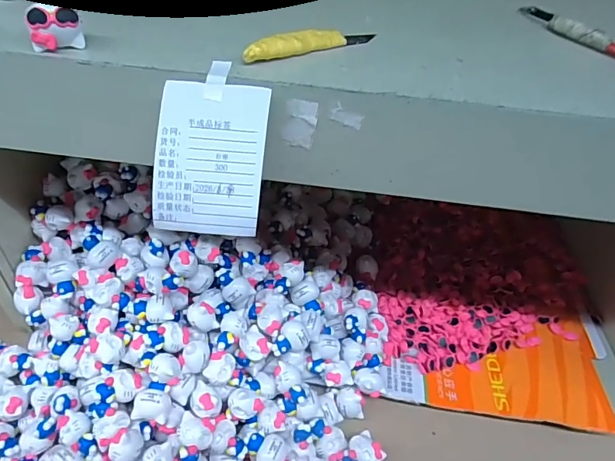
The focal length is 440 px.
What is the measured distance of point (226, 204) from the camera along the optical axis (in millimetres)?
210

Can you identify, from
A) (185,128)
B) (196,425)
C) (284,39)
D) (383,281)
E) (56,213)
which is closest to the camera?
(185,128)

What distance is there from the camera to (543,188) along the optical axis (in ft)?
0.81

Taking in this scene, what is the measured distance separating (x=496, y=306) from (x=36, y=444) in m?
0.42

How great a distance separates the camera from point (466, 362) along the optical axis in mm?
420

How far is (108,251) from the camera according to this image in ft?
1.14

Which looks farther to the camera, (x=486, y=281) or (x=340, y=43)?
(x=486, y=281)

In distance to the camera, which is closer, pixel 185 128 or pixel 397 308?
pixel 185 128

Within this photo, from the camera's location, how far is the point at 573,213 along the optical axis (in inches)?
10.16

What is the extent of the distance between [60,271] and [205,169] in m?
0.22

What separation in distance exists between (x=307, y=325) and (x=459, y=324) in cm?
16.4

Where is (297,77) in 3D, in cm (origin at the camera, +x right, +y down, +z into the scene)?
(-0.5, -7.6, 22.0)

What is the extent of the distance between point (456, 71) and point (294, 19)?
0.351 feet

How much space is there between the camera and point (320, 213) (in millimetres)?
491

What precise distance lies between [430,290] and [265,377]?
20.7cm

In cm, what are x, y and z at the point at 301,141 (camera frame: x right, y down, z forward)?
(-0.4, -4.7, 23.7)

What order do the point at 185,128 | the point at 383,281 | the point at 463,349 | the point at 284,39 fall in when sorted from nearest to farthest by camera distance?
the point at 185,128
the point at 284,39
the point at 463,349
the point at 383,281

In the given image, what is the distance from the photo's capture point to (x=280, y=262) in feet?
1.31

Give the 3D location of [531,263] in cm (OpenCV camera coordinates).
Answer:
(24.6, 3.6, 51.7)

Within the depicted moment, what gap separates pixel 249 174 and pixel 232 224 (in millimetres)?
26

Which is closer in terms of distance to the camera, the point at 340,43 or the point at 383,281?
the point at 340,43

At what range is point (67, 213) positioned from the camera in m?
0.36

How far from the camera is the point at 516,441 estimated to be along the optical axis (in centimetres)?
39.7
